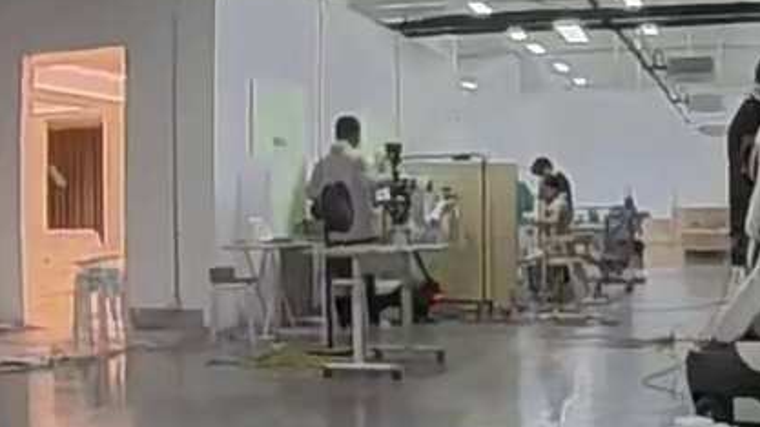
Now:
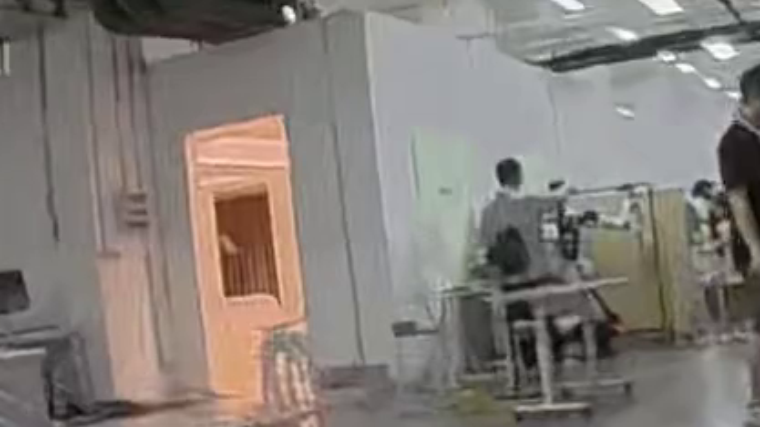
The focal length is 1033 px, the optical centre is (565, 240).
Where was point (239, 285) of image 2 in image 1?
[63, 218]
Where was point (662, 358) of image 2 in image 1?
[477, 330]
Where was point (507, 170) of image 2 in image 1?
[345, 128]
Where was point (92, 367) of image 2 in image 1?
out of view
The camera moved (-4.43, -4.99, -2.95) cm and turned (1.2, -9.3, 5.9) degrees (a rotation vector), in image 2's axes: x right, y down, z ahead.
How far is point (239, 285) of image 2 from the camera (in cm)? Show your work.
In image 1: (63, 218)
Lens distortion: too large to triangulate
Depth ≈ 794.9 cm
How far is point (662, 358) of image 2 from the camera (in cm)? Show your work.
In image 1: (477, 330)
Lens distortion: small
Corrected for the turn = (477, 330) rotated by (-1.2, 9.3, -5.9) degrees = (656, 352)
Shift in x = 656 - 662 = -6 px, too small to triangulate
Depth ≈ 738.9 cm
